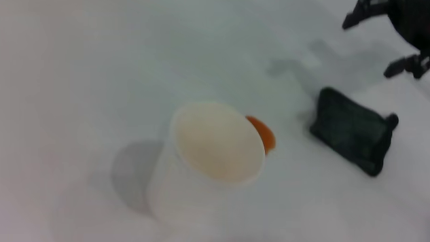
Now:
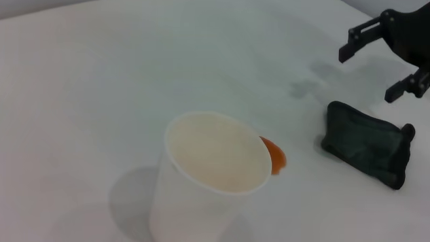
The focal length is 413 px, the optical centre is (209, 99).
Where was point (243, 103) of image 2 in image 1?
[240, 83]
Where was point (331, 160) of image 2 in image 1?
[317, 145]
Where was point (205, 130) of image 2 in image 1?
[207, 118]
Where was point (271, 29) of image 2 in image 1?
[273, 5]
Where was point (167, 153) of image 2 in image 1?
[172, 143]
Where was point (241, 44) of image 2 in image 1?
[243, 19]
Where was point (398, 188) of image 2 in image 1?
[375, 176]
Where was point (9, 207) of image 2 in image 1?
[19, 175]
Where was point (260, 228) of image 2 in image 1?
[247, 207]
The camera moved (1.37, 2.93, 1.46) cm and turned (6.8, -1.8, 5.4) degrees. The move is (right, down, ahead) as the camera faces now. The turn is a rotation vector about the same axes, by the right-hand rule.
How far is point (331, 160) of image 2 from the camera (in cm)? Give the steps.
Same point in image 1: (317, 145)
Lens distortion: small
With the camera's turn undone = (317, 145) rotated by (-6.8, 1.8, -5.4) degrees = (340, 185)
Shift in y = 185 − 160 = 25 px
Pixels from centre = 185 − 99 = 86 px
Depth = (focal length × move down − pixels from centre × move ahead) / shift = (413 × 2.93 − 86 × 1.46) / 25 = (1210.09 − 125.56) / 25 = 1084.53 / 25 = 43.4 cm
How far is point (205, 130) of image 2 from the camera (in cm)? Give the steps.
Same point in image 1: (207, 118)
Lens distortion: small
With the camera's turn undone = (207, 118) rotated by (-6.8, 1.8, -5.4) degrees = (224, 167)
Shift in y = 167 − 130 = 37 px
Pixels from centre = 167 − 99 = 68 px
Depth = (focal length × move down − pixels from centre × move ahead) / shift = (413 × 2.93 − 68 × 1.46) / 37 = (1210.09 − 99.28) / 37 = 1110.81 / 37 = 30.0 cm
